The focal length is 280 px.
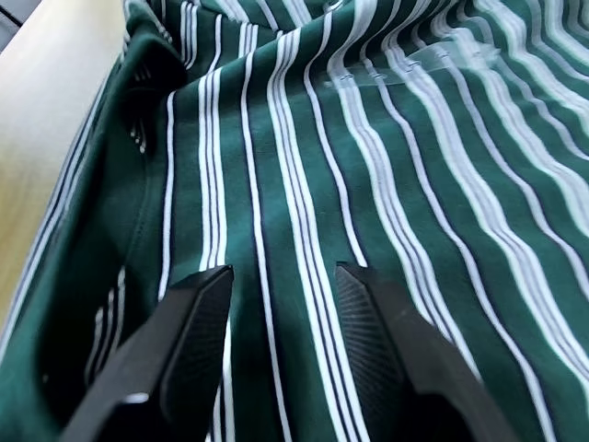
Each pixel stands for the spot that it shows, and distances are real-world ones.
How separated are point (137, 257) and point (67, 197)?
4.0 centimetres

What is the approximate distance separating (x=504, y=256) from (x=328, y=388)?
0.297 feet

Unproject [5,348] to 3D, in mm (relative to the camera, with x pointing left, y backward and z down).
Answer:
(105, -99, 40)

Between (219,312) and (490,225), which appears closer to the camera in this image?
(219,312)

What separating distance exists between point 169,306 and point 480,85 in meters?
0.188

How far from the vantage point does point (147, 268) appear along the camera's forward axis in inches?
4.82

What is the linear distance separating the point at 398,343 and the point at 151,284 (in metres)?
0.103

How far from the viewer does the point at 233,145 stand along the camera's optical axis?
0.149 metres

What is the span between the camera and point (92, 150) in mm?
122

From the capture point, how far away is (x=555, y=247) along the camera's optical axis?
0.117 m

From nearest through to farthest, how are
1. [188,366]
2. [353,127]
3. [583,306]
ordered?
[188,366]
[583,306]
[353,127]

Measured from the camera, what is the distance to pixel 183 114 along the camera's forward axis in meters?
0.156

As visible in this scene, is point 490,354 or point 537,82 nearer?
point 490,354

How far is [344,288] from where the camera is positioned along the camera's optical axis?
93 millimetres

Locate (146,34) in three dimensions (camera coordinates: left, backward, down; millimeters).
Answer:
(83, -157, -114)

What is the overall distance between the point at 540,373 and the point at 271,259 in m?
0.110

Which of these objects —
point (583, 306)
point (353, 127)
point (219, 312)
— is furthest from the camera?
point (353, 127)

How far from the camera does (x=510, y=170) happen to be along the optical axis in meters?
0.135

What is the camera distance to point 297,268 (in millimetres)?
119

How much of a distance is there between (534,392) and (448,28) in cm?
20.4

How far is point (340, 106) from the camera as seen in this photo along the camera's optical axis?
0.516 ft

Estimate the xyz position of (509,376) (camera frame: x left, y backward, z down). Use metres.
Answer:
(-0.079, -0.103, 0.051)

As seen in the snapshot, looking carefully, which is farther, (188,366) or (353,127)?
(353,127)
